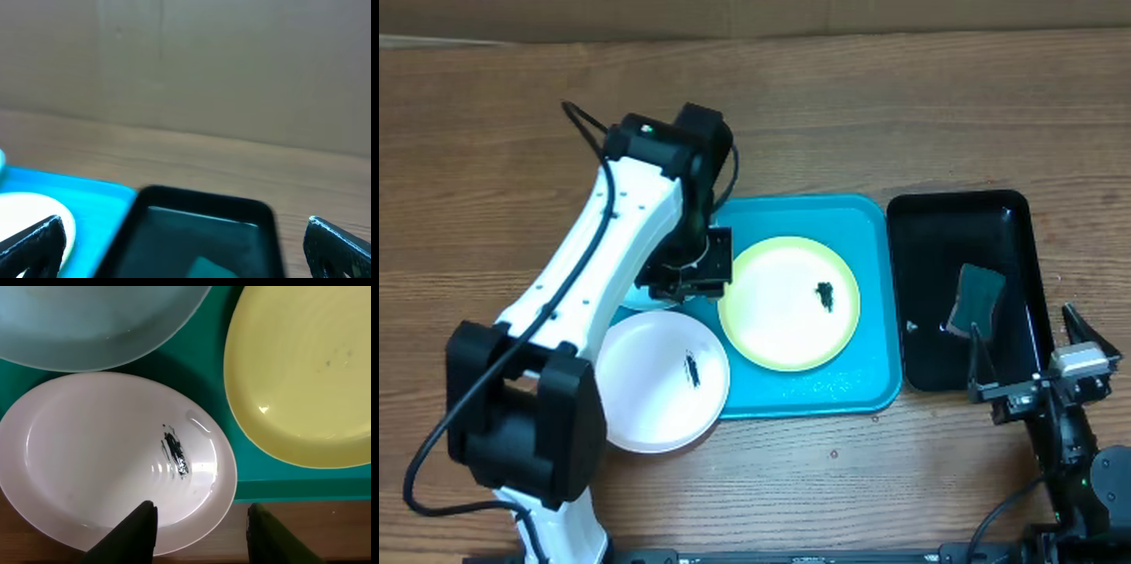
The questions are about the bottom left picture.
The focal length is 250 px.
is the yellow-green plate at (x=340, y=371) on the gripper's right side yes
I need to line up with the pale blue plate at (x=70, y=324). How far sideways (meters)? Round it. left by 0.08m
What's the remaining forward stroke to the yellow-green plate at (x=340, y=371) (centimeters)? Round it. 10cm
